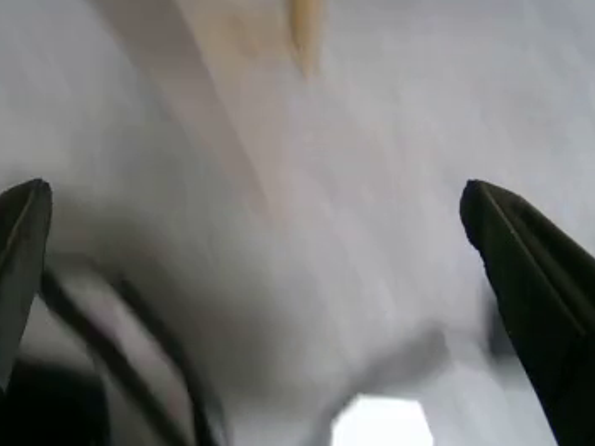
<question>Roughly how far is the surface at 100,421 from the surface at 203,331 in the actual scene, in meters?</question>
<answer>0.238 m</answer>
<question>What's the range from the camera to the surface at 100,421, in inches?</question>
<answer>21.4 in</answer>
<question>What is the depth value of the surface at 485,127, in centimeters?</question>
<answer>76.7 cm</answer>
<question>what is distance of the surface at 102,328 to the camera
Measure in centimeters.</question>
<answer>53.7 cm</answer>
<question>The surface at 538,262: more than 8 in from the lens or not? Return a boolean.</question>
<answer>false</answer>
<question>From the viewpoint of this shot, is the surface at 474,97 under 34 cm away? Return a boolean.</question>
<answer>false</answer>
